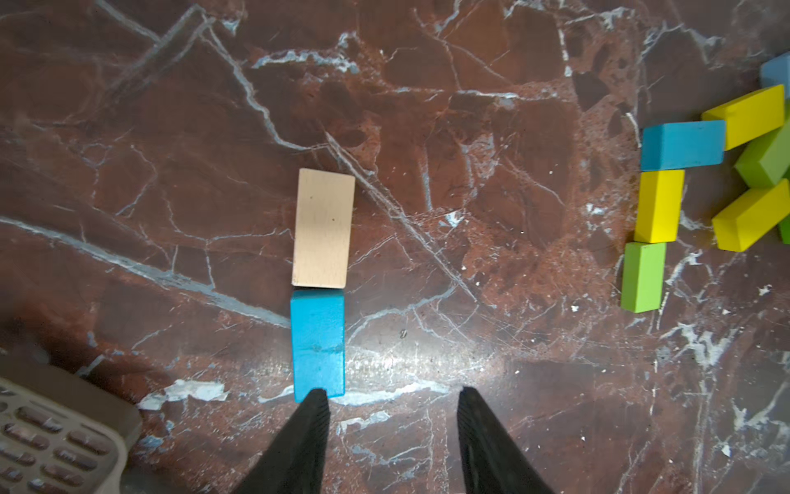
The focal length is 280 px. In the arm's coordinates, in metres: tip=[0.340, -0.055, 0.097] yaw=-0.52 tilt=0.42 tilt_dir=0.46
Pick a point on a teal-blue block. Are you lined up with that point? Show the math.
Teal-blue block: pixel (317, 306)
Spot straight below the gripper: (361, 313)
Gap right in the image ≈ -0.027 m
Gap up in the image ≈ 0.011 m
Image right, in the arm's axes = (cos(yaw), sin(yaw)) = (cos(-0.52), sin(-0.52)) = (0.868, -0.497)
Image up, in the arm's axes = (-sin(yaw), cos(yaw)) = (0.497, 0.868)
Move = gap right · image right + gap up · image up = -0.027 · (0.868, -0.497) + 0.011 · (0.497, 0.868) = (-0.018, 0.023) m
Goal = tip + move = (0.340, -0.055) + (-0.018, 0.023) = (0.322, -0.032) m
Distance to move = √((-0.018)² + 0.023²) = 0.029 m
Lined up (within 0.02 m)? 0.029 ≥ 0.02, so no
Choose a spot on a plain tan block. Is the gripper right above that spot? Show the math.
Plain tan block: pixel (325, 199)
Spot straight below the gripper: (361, 313)
Gap right in the image ≈ -0.021 m
Gap up in the image ≈ 0.066 m
Image right, in the arm's axes = (cos(yaw), sin(yaw)) = (cos(-0.52), sin(-0.52)) = (0.868, -0.497)
Image up, in the arm's axes = (-sin(yaw), cos(yaw)) = (0.497, 0.868)
Move = gap right · image right + gap up · image up = -0.021 · (0.868, -0.497) + 0.066 · (0.497, 0.868) = (0.015, 0.068) m
Goal = tip + move = (0.340, -0.055) + (0.015, 0.068) = (0.355, 0.013) m
Distance to move = √(0.015² + 0.068²) = 0.070 m
Lined up (within 0.02 m)? 0.070 ≥ 0.02, so no
